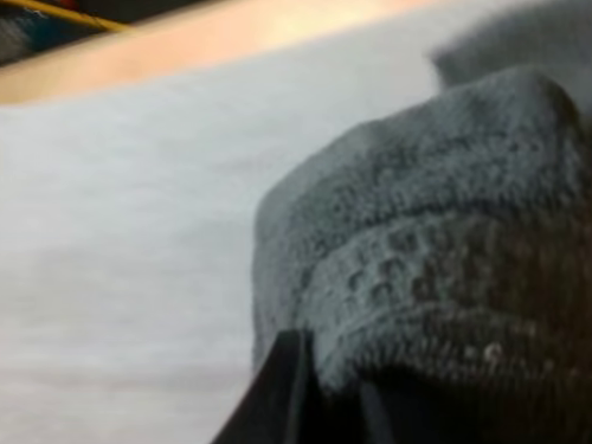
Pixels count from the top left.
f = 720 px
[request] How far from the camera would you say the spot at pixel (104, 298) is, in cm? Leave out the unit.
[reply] 44.2
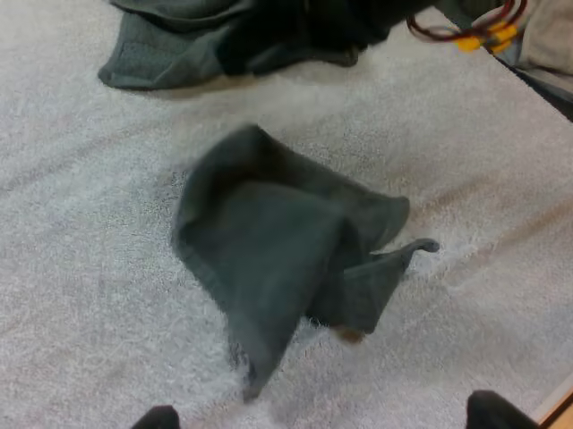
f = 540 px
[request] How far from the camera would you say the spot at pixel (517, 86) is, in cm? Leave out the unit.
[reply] 63.3
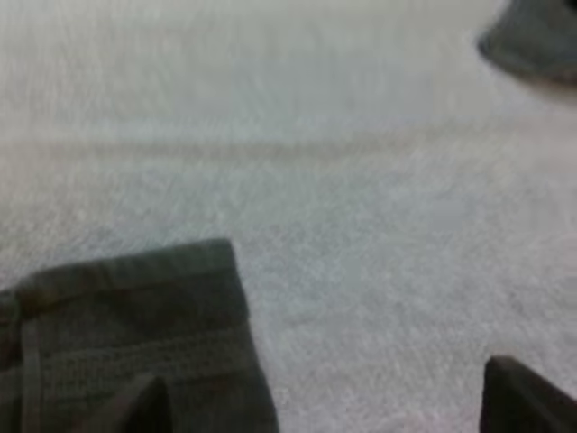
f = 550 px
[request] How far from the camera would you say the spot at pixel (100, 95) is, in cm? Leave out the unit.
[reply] 33.1
